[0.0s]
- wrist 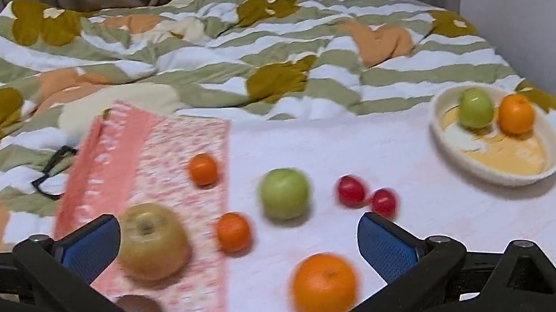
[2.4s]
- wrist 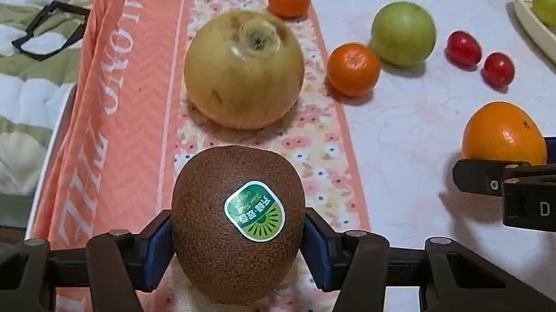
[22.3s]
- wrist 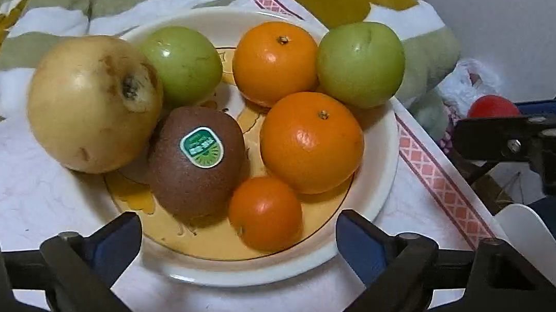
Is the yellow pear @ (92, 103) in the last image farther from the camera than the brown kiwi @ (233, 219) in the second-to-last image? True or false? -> true
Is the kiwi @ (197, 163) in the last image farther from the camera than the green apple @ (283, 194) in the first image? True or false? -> false
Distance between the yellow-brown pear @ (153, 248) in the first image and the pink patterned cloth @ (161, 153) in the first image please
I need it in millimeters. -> 182
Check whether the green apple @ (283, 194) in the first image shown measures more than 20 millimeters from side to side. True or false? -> true
